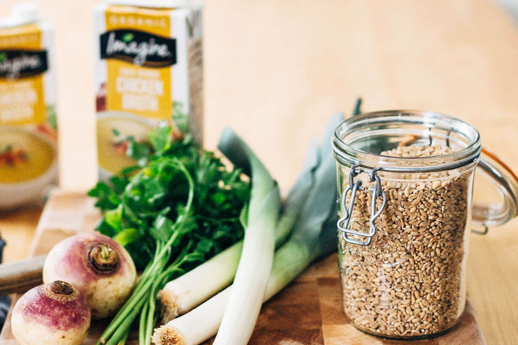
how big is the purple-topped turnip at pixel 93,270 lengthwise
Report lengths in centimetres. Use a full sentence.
Along its longest axis, the purple-topped turnip at pixel 93,270 measures 6.9 centimetres.

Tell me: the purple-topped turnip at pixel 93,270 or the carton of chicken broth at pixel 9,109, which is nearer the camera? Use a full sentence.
Between the purple-topped turnip at pixel 93,270 and the carton of chicken broth at pixel 9,109, the one that comes first in depth is the purple-topped turnip.

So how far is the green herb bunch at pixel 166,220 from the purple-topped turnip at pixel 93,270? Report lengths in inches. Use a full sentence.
The straight-line distance between the green herb bunch at pixel 166,220 and the purple-topped turnip at pixel 93,270 is 3.9 inches.

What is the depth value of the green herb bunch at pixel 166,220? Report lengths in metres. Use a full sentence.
The camera is separated from the green herb bunch at pixel 166,220 by 1.056 metres.

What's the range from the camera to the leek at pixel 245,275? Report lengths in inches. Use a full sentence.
The camera sees the leek at pixel 245,275 at a depth of 39.4 inches.

